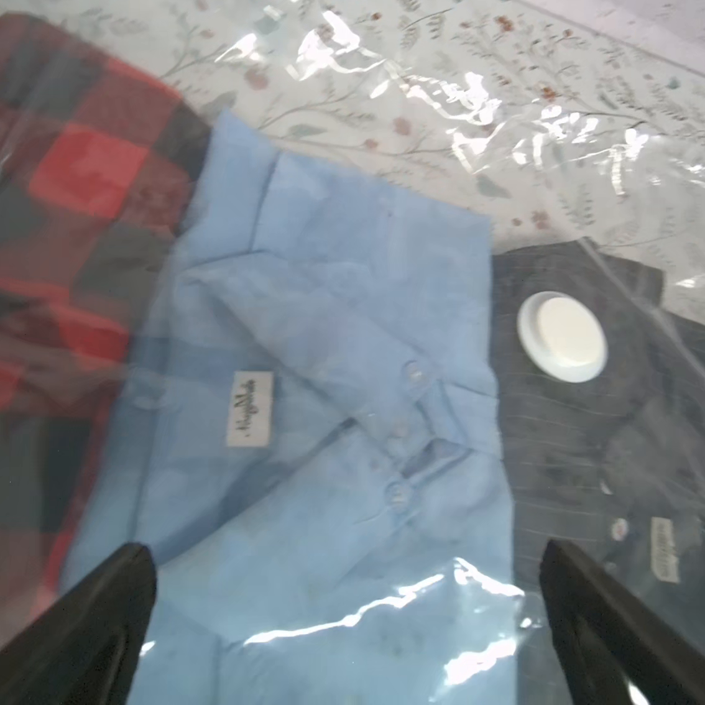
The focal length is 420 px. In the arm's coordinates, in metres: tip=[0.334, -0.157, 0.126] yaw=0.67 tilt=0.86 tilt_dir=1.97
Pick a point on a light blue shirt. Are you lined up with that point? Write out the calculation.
Light blue shirt: pixel (331, 545)
Going straight down, the gripper lands at: (292, 527)
Offset right in the picture ≈ 0.017 m
Offset up in the picture ≈ -0.007 m
Picture right, in the arm's axes = (cos(yaw), sin(yaw)) = (cos(0.67), sin(0.67)) = (0.784, 0.621)
Picture up, in the arm's axes = (-sin(yaw), cos(yaw)) = (-0.621, 0.784)
Move = offset right × picture right + offset up × picture up = 0.017 × (0.784, 0.621) + (-0.007) × (-0.621, 0.784) = (0.018, 0.005) m
Target = tip + move = (0.334, -0.157) + (0.018, 0.005) = (0.352, -0.152) m
Distance to move = √(0.018² + 0.005²) = 0.019 m
Lined up (within 0.02 m)? 0.019 < 0.02, so yes
